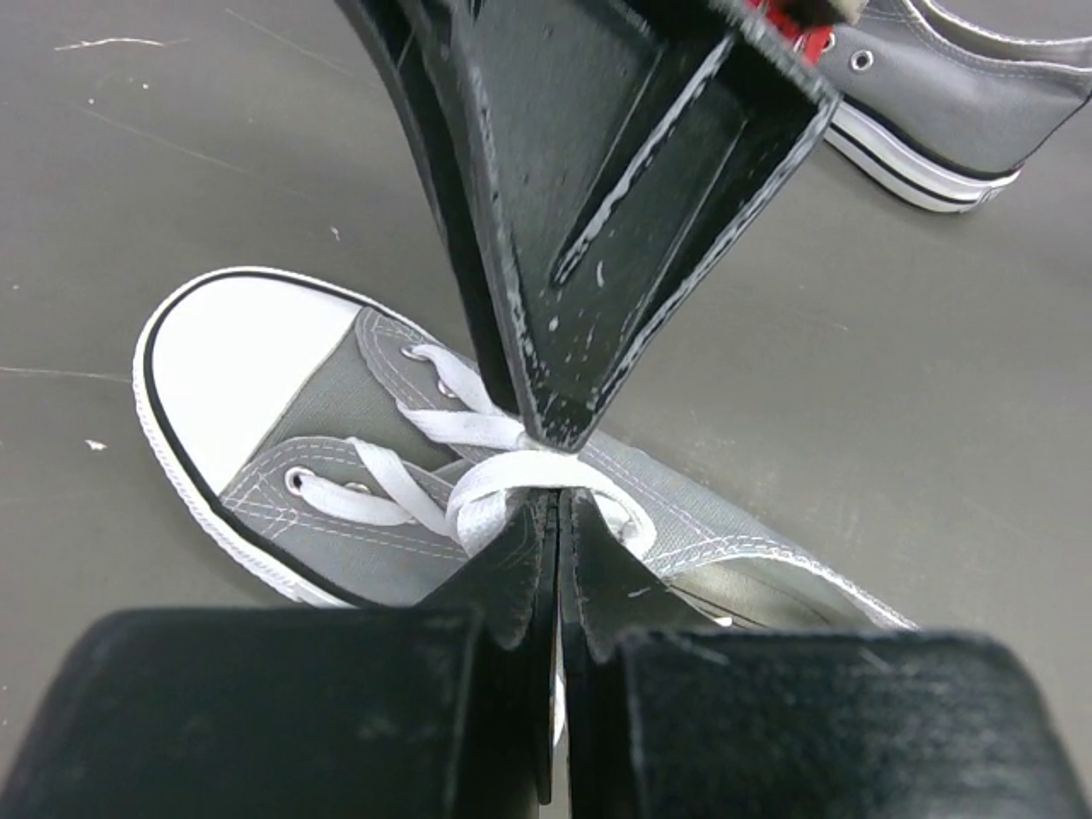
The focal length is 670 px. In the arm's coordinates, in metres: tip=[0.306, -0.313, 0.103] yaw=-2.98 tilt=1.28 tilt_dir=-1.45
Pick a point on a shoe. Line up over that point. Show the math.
Shoe: at (949, 103)
Going straight down, the gripper lands at: (532, 566)
Offset right in the picture ≈ 0.163 m
Offset up in the picture ≈ 0.180 m
Picture right, in the arm's axes = (cos(yaw), sin(yaw)) = (cos(-2.98), sin(-2.98)) = (-0.987, -0.161)
Picture up, in the arm's axes = (-sin(yaw), cos(yaw)) = (0.161, -0.987)
Move = offset right · picture right + offset up · picture up = 0.163 · (-0.987, -0.161) + 0.180 · (0.161, -0.987) = (-0.132, -0.204) m
Goal = tip + move = (0.306, -0.313) + (-0.132, -0.204) = (0.174, -0.517) m
Length of the move = √((-0.132)² + (-0.204)²) = 0.243 m
Already lined up (within 0.02 m)? 0.243 ≥ 0.02, so no
